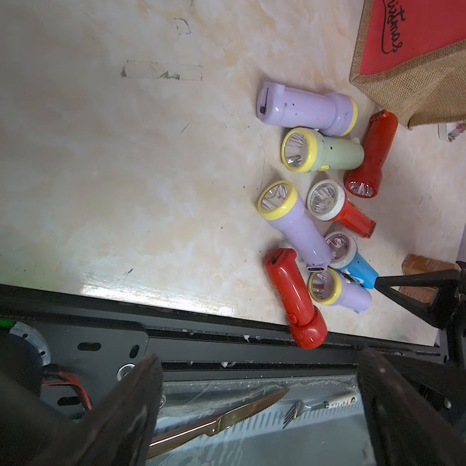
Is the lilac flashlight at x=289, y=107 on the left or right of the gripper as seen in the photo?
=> right
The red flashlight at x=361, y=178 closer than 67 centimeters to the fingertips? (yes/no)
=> yes
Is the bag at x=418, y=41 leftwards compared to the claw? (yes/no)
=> no
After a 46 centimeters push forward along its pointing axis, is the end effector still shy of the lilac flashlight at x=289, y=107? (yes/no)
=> no
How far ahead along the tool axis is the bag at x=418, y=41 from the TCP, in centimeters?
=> roughly 29.7 centimeters
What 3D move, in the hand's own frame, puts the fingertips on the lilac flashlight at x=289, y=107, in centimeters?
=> right 3.2 centimeters; up 6.8 centimeters; forward 21.8 centimeters
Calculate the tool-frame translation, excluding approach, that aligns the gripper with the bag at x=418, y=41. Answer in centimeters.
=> right 18.8 centimeters; up 13.0 centimeters
